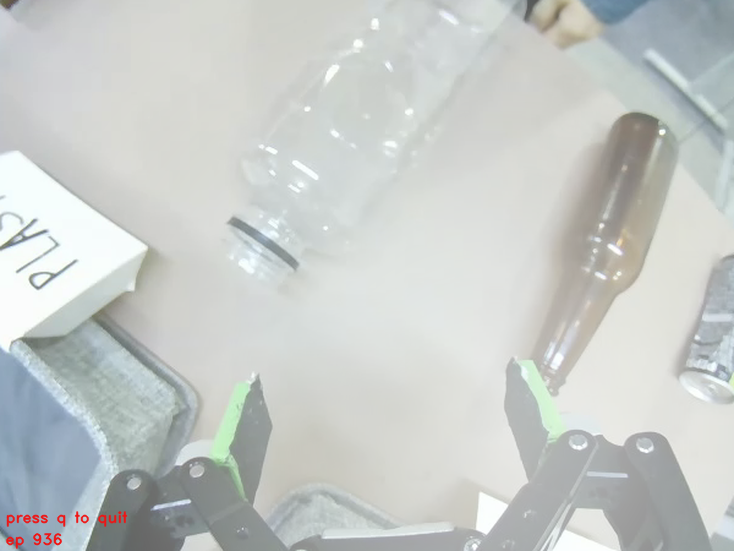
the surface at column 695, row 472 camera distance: 22.1cm
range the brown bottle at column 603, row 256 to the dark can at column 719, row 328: 10.3cm
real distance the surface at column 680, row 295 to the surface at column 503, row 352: 13.3cm
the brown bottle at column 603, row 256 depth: 21.7cm
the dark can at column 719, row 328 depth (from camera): 21.5cm
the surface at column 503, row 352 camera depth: 23.8cm
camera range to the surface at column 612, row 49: 121.0cm
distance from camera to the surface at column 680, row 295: 24.1cm
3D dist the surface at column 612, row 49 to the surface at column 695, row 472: 146.4cm
